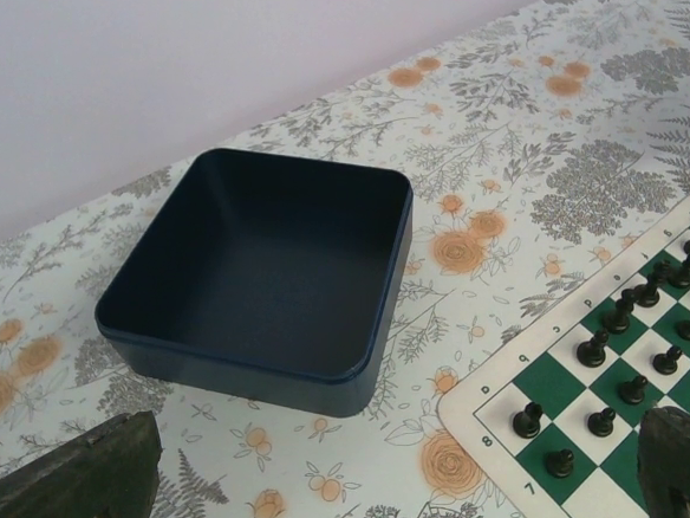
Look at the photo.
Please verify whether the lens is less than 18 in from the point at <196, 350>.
yep
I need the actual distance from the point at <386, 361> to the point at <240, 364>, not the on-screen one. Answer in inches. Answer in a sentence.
The distance of the point at <386, 361> from the point at <240, 364> is about 4.2 in.
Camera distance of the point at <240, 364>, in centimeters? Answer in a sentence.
The z-distance from the camera to the point at <240, 364> is 31.4 cm.
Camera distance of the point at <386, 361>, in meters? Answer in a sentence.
The range from the camera to the point at <386, 361> is 0.365 m.
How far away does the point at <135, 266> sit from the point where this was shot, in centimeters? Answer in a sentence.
The point at <135, 266> lies at roughly 36.8 cm from the camera.
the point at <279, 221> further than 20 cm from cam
yep
